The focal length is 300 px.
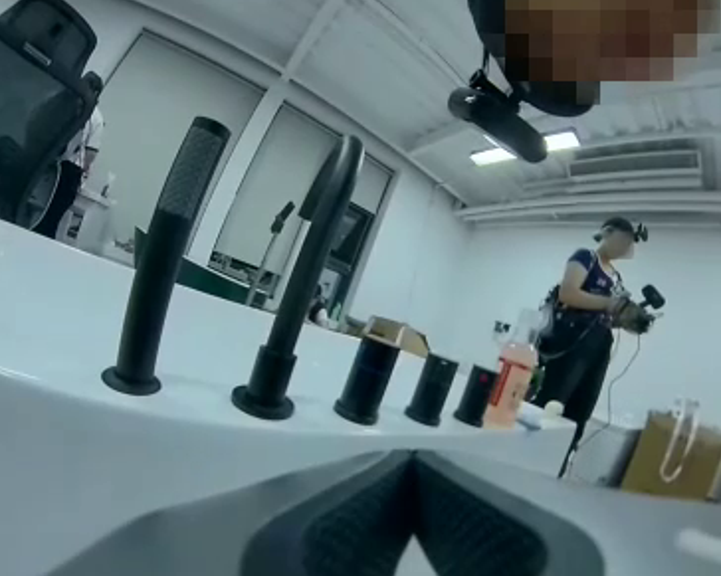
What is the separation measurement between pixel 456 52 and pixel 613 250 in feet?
6.41

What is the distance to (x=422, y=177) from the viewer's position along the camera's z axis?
3.81 metres

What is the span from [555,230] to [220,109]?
3964 millimetres

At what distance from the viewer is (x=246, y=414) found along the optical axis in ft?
0.71

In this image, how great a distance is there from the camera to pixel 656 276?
203.3cm

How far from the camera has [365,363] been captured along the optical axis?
0.28 meters

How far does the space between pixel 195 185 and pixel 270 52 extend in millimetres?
3402

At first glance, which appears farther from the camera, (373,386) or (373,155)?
(373,155)

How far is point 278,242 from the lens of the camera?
3.23 m

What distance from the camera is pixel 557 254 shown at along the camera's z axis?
3001mm

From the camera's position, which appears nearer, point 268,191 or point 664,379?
point 664,379

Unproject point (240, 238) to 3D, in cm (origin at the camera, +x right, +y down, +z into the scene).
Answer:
(-125.0, -51.7, 304.4)

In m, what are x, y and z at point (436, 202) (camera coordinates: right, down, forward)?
(1.034, -1.190, 3.953)

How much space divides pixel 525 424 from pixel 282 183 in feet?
10.71

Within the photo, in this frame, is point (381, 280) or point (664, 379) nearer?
point (664, 379)

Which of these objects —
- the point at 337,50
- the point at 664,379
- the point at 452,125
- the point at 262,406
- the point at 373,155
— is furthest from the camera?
the point at 373,155

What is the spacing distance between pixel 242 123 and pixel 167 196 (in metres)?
3.37

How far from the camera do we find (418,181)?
3794 mm

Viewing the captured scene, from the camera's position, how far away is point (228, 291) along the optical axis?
230.3 cm

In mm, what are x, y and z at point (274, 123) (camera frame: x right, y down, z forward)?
(-967, -1787, 3037)

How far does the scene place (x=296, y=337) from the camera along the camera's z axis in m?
0.25

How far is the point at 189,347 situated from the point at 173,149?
3139mm

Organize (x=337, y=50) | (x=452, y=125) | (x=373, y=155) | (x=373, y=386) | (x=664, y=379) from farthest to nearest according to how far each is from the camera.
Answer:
(x=373, y=155) → (x=452, y=125) → (x=337, y=50) → (x=664, y=379) → (x=373, y=386)
